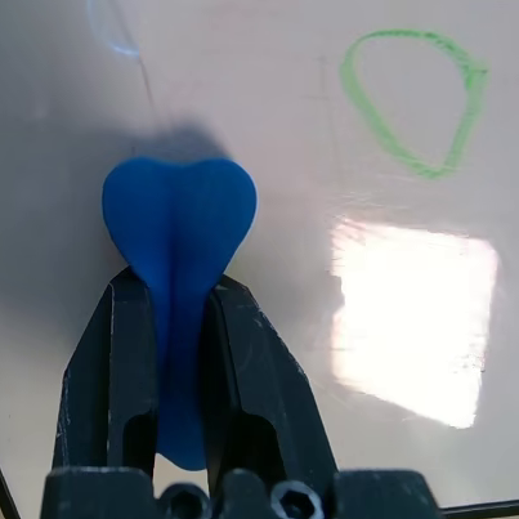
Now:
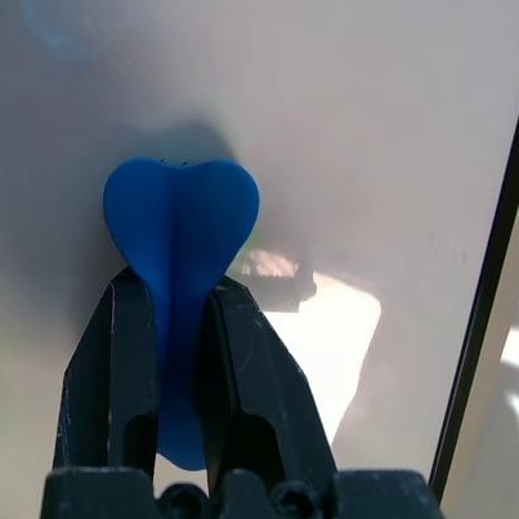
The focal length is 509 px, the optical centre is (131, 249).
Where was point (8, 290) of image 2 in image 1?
hidden
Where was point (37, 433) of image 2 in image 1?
hidden
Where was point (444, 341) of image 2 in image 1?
out of view
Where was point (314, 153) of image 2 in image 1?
out of view
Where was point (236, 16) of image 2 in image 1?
out of view
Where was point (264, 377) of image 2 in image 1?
on the gripper
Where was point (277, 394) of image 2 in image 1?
on the gripper
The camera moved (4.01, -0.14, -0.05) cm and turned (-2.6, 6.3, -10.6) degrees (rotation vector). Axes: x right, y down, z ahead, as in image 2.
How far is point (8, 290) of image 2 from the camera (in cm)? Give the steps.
Same point in image 1: hidden, so can't triangulate
Depth ~ 13.4 cm
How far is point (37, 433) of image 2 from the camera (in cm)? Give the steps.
Same point in image 1: hidden, so can't triangulate
Depth ~ 15.1 cm
